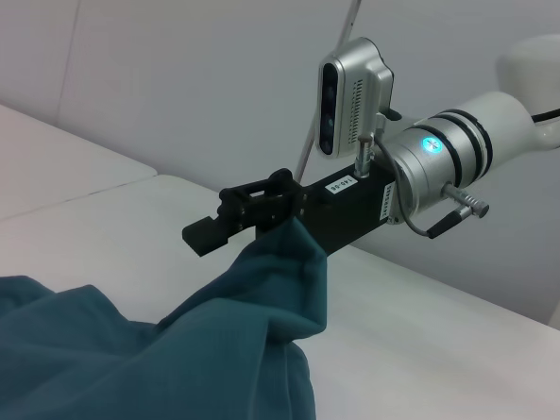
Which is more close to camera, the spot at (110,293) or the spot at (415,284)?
spot at (110,293)
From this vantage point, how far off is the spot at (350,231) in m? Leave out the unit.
0.405
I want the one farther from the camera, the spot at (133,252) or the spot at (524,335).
spot at (524,335)
